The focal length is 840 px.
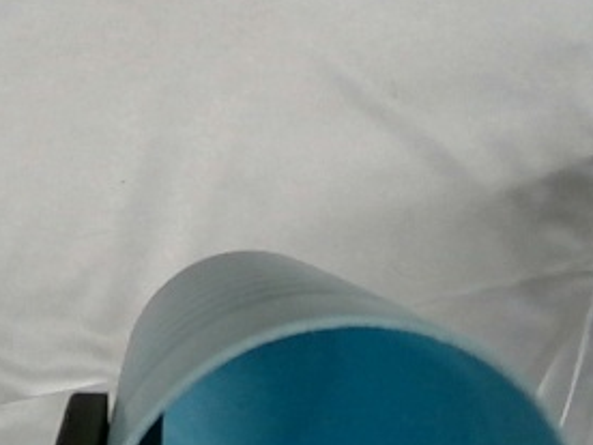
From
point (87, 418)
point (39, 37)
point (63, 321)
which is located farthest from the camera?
point (63, 321)

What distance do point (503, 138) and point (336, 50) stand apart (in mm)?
119

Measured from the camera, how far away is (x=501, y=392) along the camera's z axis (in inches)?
6.63

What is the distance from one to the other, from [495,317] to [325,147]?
6.10 inches

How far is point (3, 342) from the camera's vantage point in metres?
0.500

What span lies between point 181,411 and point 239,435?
16 millimetres

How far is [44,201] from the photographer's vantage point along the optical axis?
490 mm

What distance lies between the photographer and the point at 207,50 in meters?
0.494

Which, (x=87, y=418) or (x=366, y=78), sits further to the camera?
(x=366, y=78)

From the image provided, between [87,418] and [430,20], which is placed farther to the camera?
[430,20]

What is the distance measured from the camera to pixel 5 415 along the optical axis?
0.508m

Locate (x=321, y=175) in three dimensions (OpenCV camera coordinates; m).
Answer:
(0.014, -0.030, 0.521)

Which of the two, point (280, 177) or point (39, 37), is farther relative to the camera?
point (280, 177)

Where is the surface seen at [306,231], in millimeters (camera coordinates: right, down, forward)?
(4, 5, 526)

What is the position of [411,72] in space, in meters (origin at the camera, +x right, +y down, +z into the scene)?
(0.069, -0.093, 0.521)

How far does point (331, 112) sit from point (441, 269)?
12.2 centimetres

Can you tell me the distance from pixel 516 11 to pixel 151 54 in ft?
0.741

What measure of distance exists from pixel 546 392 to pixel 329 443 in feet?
1.302

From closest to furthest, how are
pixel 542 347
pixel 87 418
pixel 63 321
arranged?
pixel 87 418 → pixel 63 321 → pixel 542 347

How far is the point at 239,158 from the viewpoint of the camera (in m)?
0.509

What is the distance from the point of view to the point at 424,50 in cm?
52.1

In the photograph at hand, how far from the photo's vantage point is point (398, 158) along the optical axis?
0.529m

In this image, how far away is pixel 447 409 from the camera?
0.191 m
